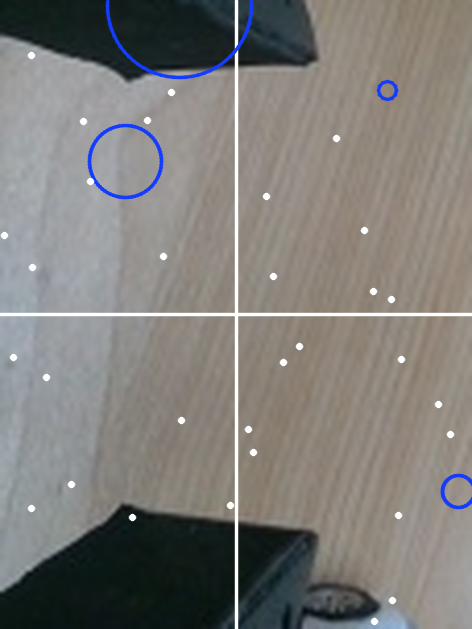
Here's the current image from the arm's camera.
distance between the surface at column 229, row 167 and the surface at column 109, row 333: 3.8 cm
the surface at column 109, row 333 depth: 15.7 cm
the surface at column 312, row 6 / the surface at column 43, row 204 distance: 6.9 cm
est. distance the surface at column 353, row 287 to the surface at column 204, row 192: 3.9 cm
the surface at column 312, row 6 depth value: 17.5 cm
